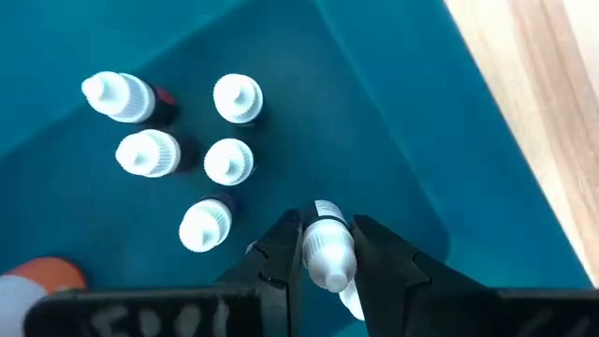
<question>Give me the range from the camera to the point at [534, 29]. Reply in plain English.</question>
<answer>About 148 mm.</answer>
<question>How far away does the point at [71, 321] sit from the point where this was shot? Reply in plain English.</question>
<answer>Roughly 35 mm from the viewpoint.</answer>
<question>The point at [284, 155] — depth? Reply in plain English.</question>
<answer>Its depth is about 148 mm.</answer>
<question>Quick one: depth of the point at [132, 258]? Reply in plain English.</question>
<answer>It's 149 mm away.</answer>
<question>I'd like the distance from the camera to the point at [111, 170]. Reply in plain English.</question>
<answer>Roughly 143 mm.</answer>
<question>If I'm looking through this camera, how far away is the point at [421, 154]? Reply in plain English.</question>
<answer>The point at [421, 154] sits about 142 mm away.</answer>
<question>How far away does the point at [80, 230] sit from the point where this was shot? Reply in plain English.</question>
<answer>Maybe 146 mm.</answer>
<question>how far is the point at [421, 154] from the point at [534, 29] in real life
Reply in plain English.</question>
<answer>86 mm or so.</answer>
